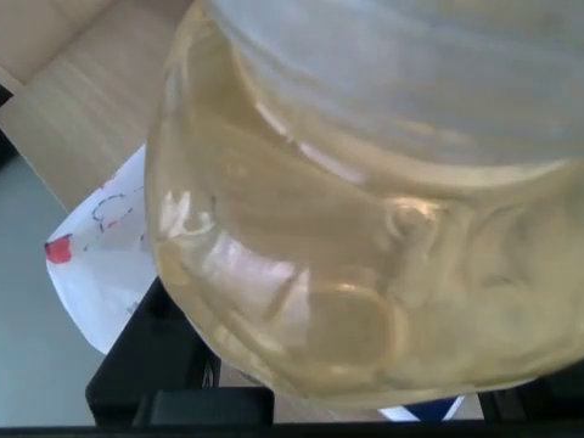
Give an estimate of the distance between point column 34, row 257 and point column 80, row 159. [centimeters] About 112.5 cm
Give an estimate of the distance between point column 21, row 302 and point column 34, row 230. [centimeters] About 26.3 cm
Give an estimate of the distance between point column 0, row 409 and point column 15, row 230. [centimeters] About 60.7 cm
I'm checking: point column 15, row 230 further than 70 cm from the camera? Yep
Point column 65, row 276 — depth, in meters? About 0.308 m
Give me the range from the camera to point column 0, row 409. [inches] About 46.1 in
